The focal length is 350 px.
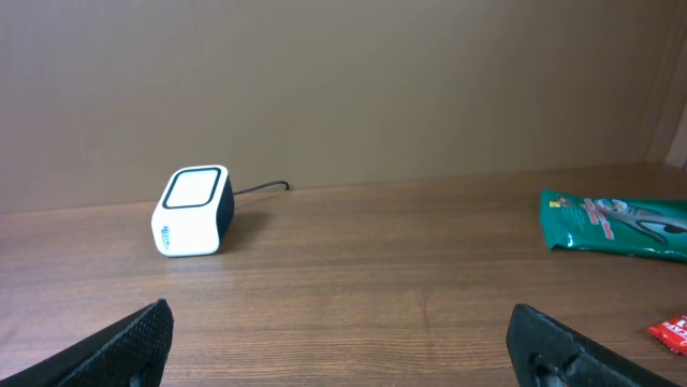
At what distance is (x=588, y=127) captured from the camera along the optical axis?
0.586 metres

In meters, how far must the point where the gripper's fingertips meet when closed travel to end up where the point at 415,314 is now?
0.270

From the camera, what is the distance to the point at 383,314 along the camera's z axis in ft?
1.130

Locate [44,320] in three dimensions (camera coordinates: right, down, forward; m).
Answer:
(-0.329, 0.143, 0.383)

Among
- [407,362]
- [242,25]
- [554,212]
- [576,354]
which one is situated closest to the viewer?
[576,354]

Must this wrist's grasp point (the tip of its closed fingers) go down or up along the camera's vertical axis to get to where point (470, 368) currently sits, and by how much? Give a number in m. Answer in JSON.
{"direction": "down", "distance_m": 0.108}

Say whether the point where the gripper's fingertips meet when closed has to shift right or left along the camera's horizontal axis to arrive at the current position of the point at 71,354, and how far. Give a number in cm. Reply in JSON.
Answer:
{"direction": "left", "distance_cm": 5.0}

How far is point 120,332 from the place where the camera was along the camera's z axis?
0.241 feet

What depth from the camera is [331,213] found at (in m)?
0.547

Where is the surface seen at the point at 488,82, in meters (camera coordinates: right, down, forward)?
(0.238, -0.176, 0.556)

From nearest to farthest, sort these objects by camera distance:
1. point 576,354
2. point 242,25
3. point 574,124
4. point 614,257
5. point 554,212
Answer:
point 576,354 → point 614,257 → point 554,212 → point 242,25 → point 574,124

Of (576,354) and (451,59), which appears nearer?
(576,354)

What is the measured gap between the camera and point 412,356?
297mm

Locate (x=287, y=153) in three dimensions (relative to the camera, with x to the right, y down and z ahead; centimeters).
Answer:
(-9.4, -6.8, 61.3)

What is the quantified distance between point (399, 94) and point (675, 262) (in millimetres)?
403

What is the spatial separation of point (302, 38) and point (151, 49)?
0.237 metres

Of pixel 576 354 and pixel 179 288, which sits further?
pixel 179 288

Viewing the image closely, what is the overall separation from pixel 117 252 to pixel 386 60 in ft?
1.621

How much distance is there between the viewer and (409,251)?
1.430 ft

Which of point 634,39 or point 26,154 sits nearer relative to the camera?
point 634,39

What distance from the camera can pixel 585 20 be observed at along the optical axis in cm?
51.7

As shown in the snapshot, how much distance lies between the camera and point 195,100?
575mm

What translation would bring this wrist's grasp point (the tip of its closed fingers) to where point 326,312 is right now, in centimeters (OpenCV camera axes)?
(-1.4, 8.7, 26.0)

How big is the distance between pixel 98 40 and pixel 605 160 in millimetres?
869

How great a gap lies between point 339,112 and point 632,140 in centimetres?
50.7

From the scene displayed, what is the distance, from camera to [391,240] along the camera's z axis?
462 mm

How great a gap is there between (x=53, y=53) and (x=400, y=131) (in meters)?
0.570
